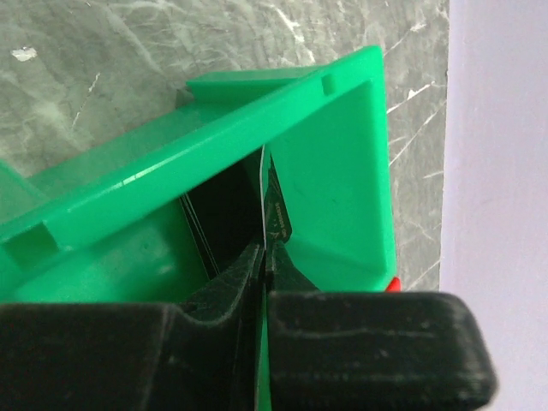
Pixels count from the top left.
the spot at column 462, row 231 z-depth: 48.7 cm.
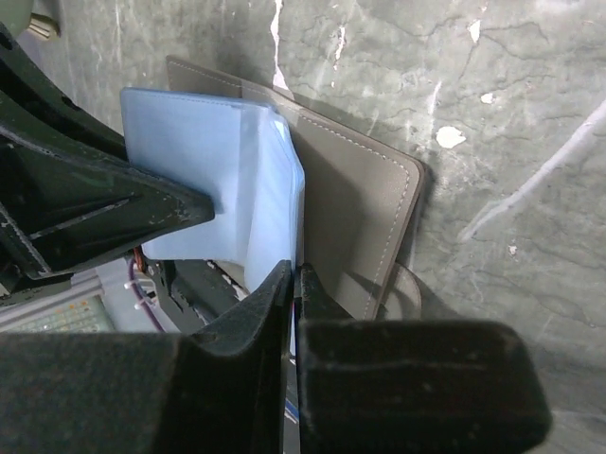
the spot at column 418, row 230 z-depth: 13.1 cm.
